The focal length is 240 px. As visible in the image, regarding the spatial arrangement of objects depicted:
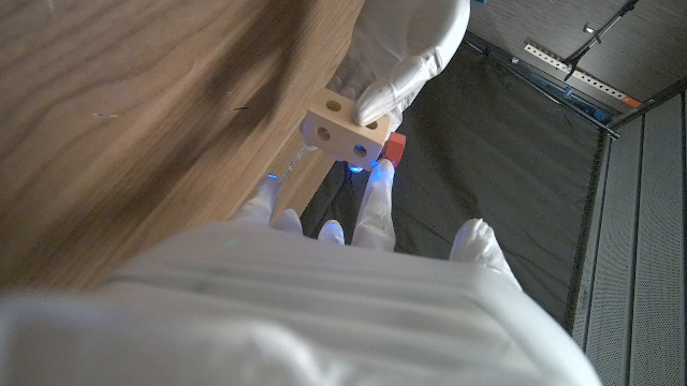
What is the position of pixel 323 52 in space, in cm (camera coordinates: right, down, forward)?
(-3.5, -19.8, 34.3)

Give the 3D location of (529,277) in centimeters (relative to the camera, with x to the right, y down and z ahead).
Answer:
(54.1, 20.9, 71.0)

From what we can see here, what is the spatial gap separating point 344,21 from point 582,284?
93.5 cm

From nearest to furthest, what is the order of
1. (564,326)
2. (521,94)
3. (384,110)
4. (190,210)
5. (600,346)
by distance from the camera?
(384,110) < (190,210) < (564,326) < (521,94) < (600,346)

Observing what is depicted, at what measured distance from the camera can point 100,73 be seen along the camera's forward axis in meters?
0.13

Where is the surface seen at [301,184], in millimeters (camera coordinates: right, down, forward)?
(-106, -34, 542)

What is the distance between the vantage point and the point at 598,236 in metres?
1.31

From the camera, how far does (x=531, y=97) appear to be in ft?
3.09

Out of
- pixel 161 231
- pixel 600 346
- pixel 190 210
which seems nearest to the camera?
pixel 161 231

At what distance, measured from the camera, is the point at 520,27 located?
5.624 feet

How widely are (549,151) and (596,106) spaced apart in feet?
5.06

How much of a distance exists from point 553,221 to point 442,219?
382 millimetres

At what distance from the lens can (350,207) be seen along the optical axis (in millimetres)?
701

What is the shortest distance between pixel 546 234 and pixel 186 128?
96.5 centimetres

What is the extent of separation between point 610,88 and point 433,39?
2.43 m

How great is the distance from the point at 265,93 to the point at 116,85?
0.15 m

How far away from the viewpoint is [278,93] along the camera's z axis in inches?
11.37

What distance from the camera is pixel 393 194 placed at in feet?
2.42

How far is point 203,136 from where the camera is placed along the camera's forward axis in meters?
0.21

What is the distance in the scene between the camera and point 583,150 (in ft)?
2.92

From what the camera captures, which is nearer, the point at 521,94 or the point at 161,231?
the point at 161,231

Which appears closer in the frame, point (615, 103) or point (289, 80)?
point (289, 80)

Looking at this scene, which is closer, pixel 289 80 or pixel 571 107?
pixel 289 80
